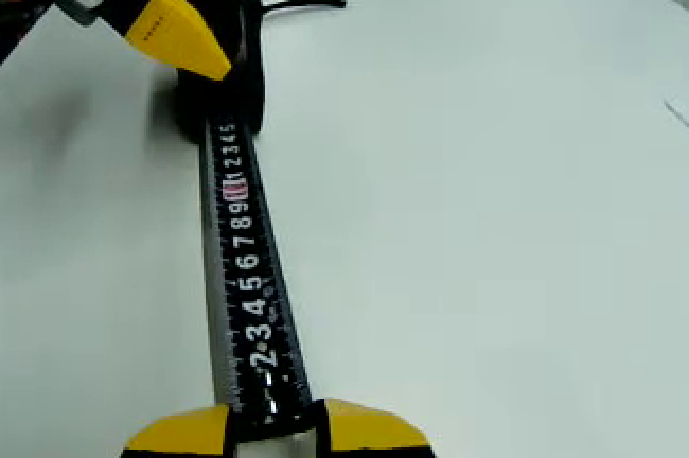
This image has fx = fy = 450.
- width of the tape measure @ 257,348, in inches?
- 1 inch
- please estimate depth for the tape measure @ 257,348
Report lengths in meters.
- 0.13 meters
